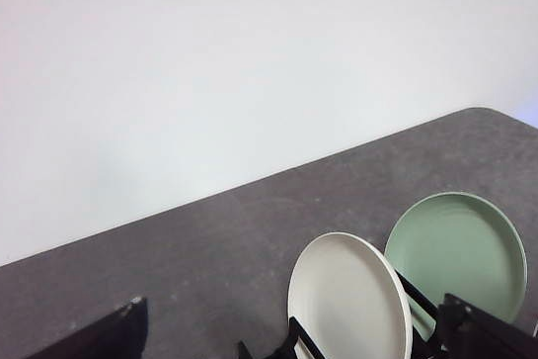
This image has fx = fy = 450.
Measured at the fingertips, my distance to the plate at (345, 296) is 410 mm.
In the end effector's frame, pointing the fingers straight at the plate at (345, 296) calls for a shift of 60 mm to the right and 200 mm down.
